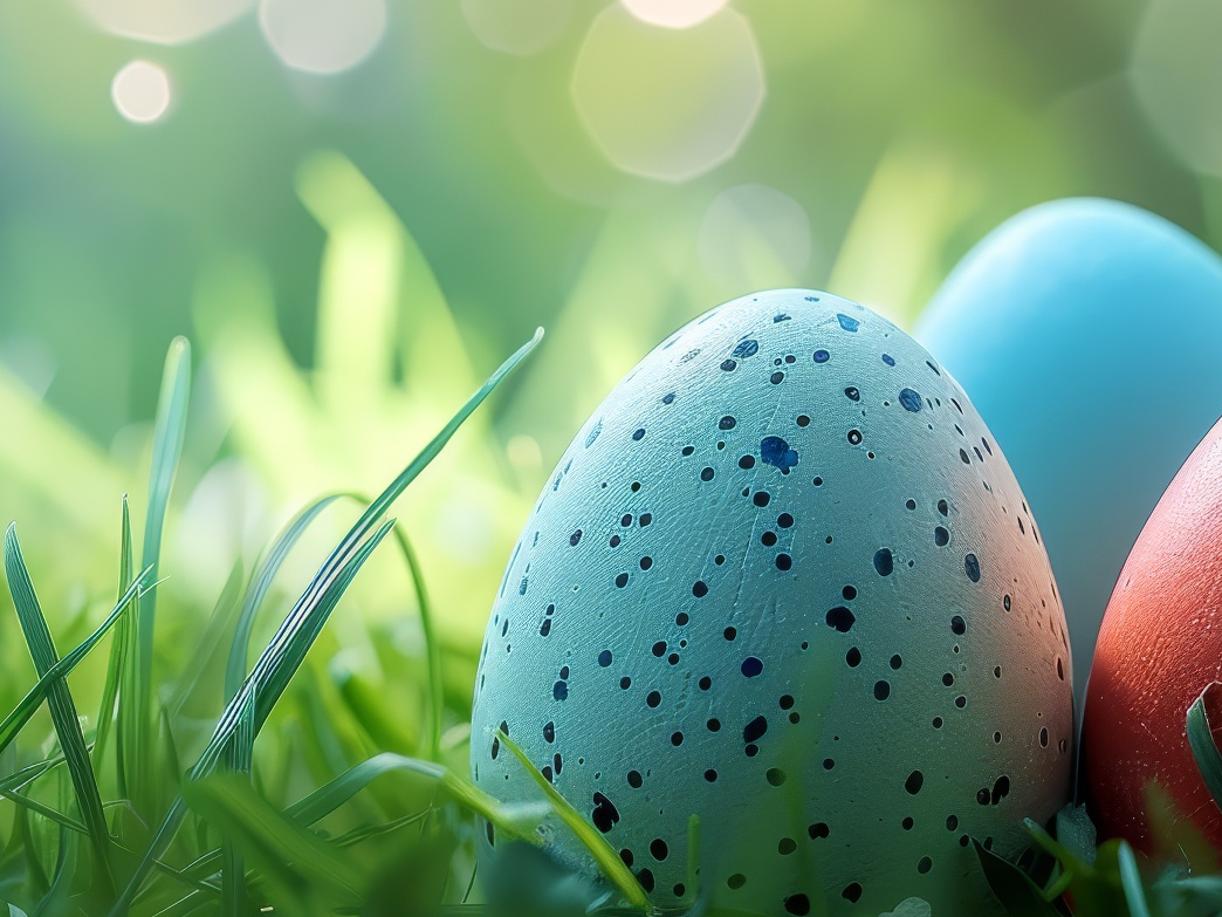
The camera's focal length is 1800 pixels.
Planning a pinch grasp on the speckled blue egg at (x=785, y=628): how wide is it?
~43 millimeters.
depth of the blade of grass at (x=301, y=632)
~130 millimeters.
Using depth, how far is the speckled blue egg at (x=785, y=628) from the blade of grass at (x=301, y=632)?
~36 millimeters.
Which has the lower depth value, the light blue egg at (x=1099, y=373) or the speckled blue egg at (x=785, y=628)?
The speckled blue egg.
